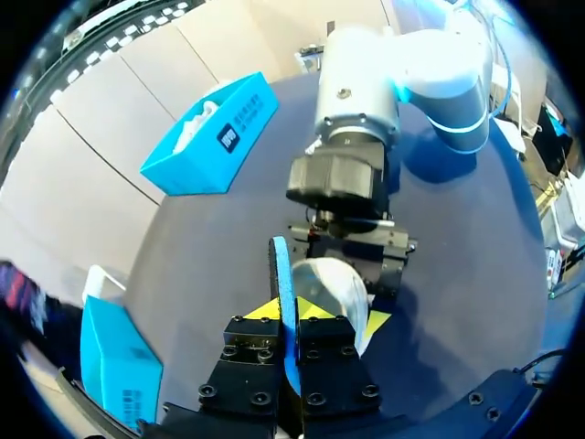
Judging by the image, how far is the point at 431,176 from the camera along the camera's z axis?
23.6 cm

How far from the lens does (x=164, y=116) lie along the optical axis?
4.303 feet

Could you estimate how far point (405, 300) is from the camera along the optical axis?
18.3 centimetres

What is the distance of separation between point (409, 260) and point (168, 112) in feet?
6.773

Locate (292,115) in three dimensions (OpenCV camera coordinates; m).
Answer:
(0.003, -0.297, 0.472)

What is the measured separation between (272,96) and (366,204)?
21.76 inches

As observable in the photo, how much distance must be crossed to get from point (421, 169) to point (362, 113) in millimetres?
180

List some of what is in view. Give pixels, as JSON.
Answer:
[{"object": "thin blue insole", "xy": [282, 274]}]

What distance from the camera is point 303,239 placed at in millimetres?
204

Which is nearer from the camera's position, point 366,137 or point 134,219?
point 366,137

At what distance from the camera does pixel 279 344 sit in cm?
7.5

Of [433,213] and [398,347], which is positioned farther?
[433,213]

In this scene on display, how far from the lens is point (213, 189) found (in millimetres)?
406

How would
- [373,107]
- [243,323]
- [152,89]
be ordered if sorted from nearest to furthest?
[243,323], [373,107], [152,89]

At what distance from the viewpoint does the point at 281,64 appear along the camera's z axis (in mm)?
1864

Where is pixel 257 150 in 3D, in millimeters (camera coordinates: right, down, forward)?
(-82, -179, 442)

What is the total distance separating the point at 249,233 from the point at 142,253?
0.418 meters

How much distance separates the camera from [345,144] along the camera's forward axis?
160 millimetres
